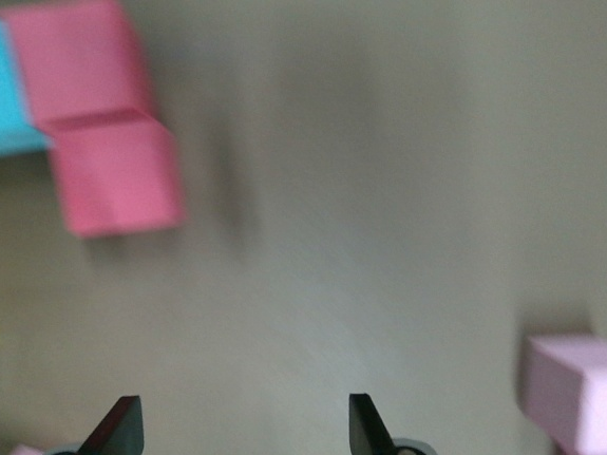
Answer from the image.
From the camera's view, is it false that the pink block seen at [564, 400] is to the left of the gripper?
Yes.
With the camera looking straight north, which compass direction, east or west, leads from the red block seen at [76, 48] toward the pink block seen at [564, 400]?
East.
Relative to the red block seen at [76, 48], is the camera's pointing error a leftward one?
No.
